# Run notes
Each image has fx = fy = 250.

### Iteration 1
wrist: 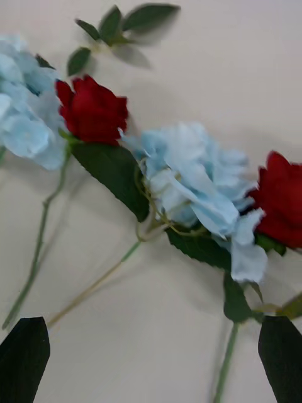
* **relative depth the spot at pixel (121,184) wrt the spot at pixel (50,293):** -5.3 centimeters.
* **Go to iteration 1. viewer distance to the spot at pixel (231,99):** 26.9 centimeters.

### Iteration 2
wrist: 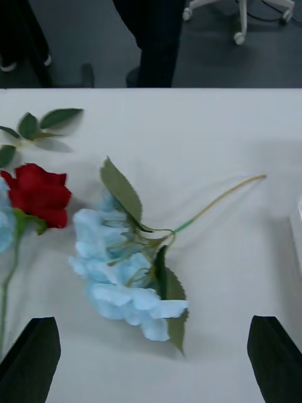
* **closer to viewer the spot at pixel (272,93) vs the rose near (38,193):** The rose near (38,193).
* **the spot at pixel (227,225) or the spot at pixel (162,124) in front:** The spot at pixel (227,225).
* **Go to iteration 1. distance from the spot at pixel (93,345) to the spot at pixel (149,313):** 7.5 centimeters.

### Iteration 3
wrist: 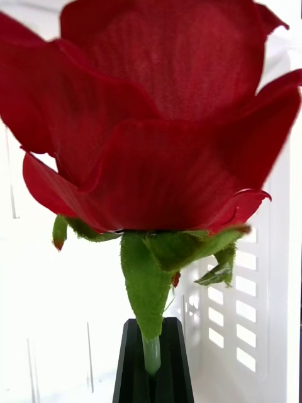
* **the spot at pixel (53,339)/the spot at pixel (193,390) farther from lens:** The spot at pixel (193,390).
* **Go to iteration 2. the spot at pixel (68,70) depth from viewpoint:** 150.2 centimeters.

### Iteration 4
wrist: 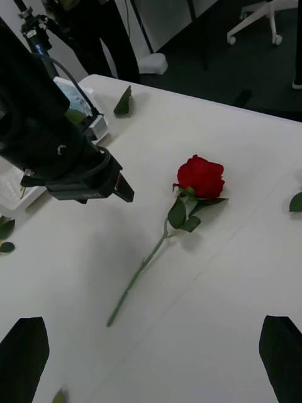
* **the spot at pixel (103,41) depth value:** 178.3 centimeters.
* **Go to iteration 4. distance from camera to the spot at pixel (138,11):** 221.9 centimeters.
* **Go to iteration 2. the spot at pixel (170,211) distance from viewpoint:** 34.3 centimeters.
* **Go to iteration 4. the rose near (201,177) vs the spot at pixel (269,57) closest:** The rose near (201,177).
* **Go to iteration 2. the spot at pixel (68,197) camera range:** 31.3 centimeters.
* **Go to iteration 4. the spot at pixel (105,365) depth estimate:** 34.7 centimeters.
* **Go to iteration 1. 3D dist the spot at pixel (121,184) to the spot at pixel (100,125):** 6.3 centimeters.
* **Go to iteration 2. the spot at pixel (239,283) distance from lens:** 30.2 centimeters.
